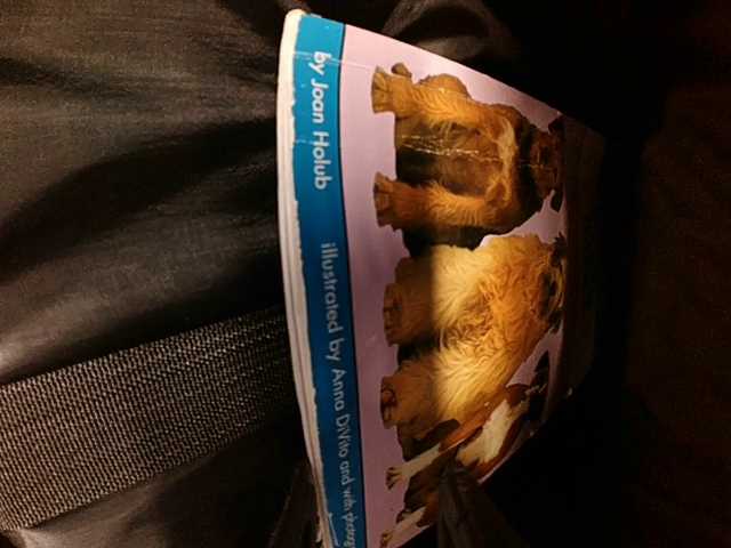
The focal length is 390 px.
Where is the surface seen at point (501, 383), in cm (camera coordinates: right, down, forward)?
(4.7, 4.0, 12.9)

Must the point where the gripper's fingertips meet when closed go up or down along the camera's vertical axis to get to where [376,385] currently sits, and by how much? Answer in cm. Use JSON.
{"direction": "up", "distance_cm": 2.8}

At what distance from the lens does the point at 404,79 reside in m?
0.088

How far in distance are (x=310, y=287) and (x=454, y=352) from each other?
5.1cm

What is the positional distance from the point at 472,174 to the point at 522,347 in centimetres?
6.9

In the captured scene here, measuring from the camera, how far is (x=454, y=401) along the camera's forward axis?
110 mm

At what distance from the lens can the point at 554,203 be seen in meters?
0.144

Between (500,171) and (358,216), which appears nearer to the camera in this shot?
(358,216)

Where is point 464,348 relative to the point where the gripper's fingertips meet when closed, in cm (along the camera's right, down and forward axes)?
(2.6, -3.2, 1.8)

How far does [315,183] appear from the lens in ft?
0.239

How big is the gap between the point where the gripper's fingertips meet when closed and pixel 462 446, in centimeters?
3.9

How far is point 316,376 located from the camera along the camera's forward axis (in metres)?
0.080

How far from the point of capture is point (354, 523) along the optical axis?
0.288 feet

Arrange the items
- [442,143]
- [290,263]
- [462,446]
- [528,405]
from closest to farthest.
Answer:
[290,263] < [442,143] < [462,446] < [528,405]

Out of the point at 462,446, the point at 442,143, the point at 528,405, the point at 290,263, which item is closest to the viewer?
the point at 290,263

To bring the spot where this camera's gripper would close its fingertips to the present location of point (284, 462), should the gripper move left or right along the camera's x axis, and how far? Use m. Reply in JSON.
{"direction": "left", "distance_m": 0.023}

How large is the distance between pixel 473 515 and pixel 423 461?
40 millimetres

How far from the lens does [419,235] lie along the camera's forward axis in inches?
3.69

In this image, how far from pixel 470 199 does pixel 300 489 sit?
87mm

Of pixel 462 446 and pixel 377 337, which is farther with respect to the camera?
pixel 462 446

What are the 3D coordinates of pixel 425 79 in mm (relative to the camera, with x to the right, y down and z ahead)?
(14, -50, 93)

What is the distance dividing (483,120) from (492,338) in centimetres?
6.9

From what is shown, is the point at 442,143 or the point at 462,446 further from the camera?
the point at 462,446

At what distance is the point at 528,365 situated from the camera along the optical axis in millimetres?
142

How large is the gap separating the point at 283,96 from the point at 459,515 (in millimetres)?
96

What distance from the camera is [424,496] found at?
4.19 inches

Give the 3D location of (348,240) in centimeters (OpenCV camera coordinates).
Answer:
(-0.5, -0.6, 8.0)
